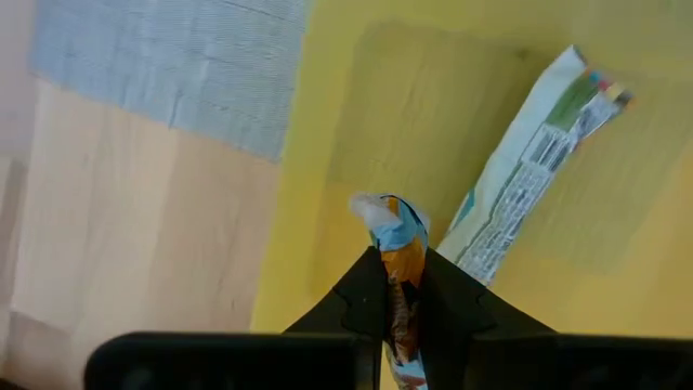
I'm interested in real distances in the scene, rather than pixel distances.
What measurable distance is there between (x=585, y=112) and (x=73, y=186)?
0.29 meters

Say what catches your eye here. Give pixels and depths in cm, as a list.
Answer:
- white-green bar (532, 163): 15.6 cm
- blue-and-orange granola bar (392, 234): 9.3 cm

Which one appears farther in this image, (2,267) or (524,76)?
(2,267)

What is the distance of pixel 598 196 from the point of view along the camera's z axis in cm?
18.6

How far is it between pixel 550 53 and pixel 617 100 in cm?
4.2

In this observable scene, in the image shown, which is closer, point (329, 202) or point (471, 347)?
point (471, 347)

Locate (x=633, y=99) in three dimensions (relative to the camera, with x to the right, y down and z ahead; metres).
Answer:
(0.143, -0.050, 0.175)

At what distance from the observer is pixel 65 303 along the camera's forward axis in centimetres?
24.0

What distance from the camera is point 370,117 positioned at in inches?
7.46

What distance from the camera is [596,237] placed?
19.0 cm

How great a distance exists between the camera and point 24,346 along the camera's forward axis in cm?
25.1

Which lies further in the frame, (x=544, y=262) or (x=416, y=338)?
(x=544, y=262)

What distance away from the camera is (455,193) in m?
0.19

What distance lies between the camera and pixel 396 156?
192mm

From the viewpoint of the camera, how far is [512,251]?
0.20 metres

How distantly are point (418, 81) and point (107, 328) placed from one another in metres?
0.26

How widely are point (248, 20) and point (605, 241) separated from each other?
0.23m

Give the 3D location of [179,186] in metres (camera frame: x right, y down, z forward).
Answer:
(-0.104, -0.007, 0.214)
